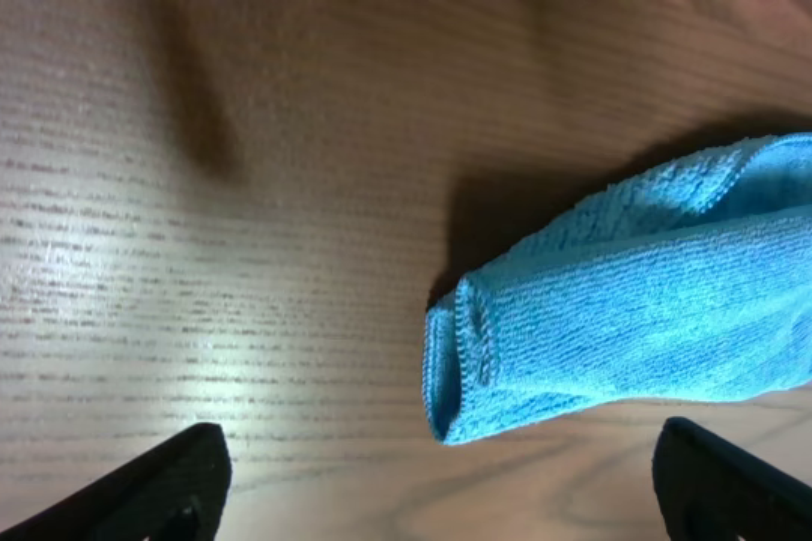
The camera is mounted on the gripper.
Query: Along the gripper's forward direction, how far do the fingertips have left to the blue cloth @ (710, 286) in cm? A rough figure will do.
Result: about 7 cm
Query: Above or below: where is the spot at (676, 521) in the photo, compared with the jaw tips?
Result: below
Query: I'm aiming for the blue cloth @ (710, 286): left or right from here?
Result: right
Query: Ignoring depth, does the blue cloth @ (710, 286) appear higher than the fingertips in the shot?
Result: yes
